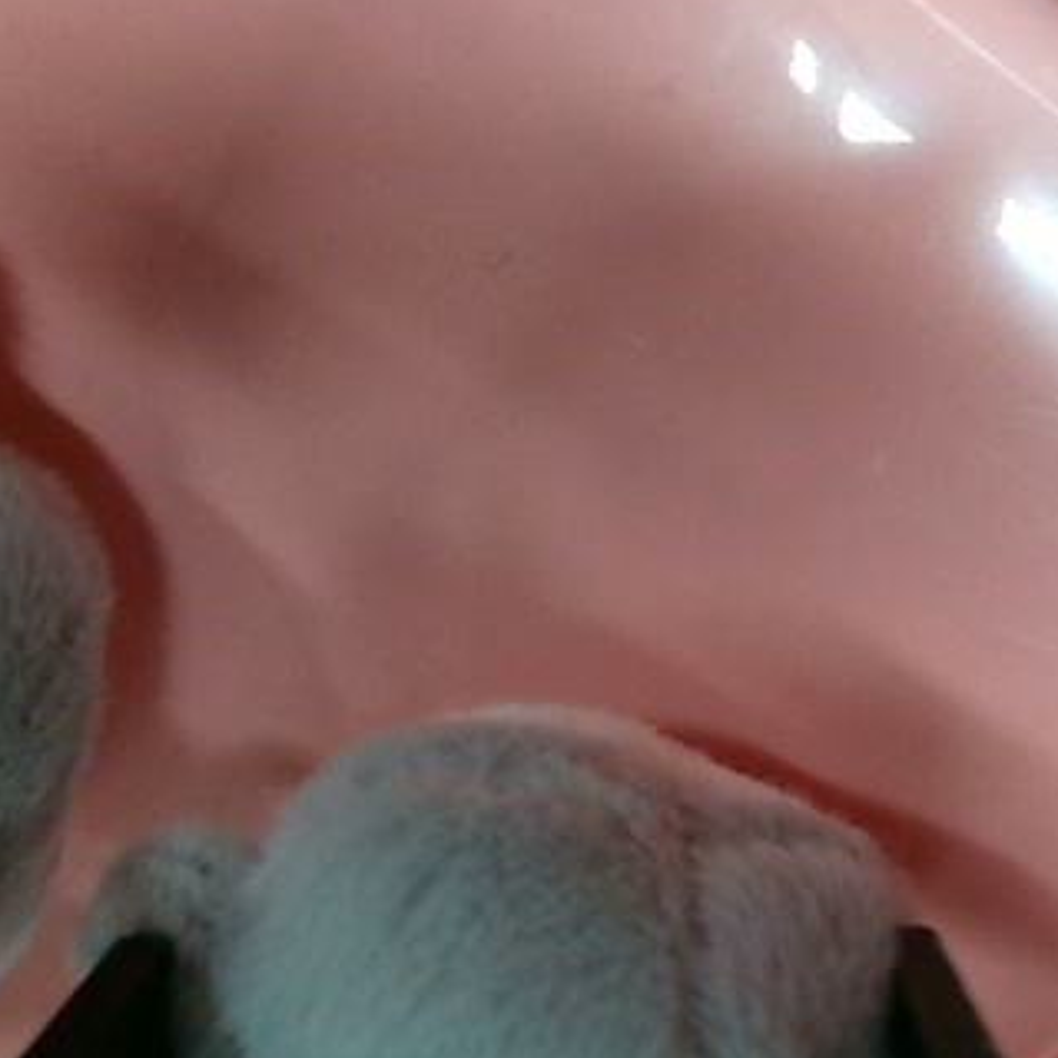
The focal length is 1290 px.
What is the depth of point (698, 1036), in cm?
11.6
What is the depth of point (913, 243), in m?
0.16
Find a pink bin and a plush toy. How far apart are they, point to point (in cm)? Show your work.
Pink bin: pixel (923, 250), depth ~ 15.6 cm
Plush toy: pixel (532, 996), depth ~ 11.6 cm
Difference across the image ~ 8.8 cm
Depth difference = 15.6 - 11.6 = 4.0 cm
Total distance = sqrt(difference across the image**2 + depth difference**2) = sqrt(8.8**2 + 4.0**2) = 9.7 cm
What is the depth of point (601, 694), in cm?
17.7
